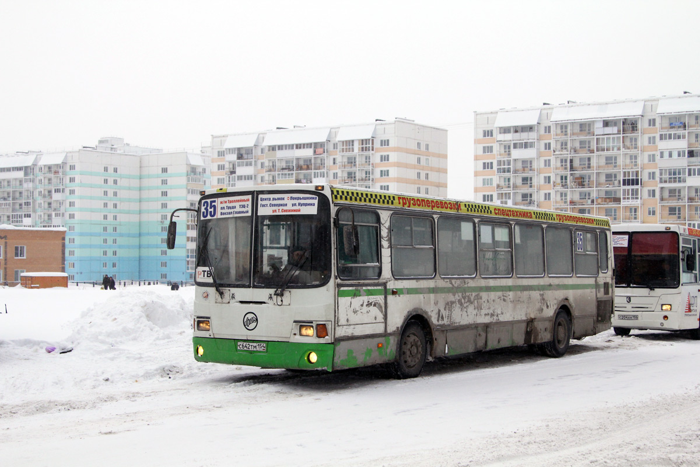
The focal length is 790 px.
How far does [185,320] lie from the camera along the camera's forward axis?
19328 millimetres

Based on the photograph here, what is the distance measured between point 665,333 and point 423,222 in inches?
533

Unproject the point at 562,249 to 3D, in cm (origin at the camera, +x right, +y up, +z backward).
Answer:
(456, -34, -1695)

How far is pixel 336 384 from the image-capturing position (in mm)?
12016

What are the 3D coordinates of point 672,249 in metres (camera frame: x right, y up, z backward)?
(8.51, -0.42, -20.81)

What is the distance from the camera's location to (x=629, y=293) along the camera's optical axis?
21.1 meters

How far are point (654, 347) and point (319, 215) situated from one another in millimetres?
11131

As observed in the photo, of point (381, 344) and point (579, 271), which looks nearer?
point (381, 344)

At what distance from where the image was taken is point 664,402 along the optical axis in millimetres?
10609

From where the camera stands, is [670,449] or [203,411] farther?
[203,411]

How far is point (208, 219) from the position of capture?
39.6ft

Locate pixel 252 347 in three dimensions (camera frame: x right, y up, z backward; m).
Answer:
(-1.40, -1.64, -11.34)

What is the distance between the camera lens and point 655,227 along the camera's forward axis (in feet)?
69.9

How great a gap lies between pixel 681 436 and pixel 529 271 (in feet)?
24.6

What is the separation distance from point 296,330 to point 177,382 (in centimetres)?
231

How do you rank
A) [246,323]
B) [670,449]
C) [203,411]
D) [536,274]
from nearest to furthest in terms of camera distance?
[670,449] < [203,411] < [246,323] < [536,274]

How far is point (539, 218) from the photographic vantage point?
16297 millimetres

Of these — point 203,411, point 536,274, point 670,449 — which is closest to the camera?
point 670,449

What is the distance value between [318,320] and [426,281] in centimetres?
266

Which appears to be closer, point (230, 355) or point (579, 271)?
point (230, 355)

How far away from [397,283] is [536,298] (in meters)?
4.78

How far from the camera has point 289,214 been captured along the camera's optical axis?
37.1 feet

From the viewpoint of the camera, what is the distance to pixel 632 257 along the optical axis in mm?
21156
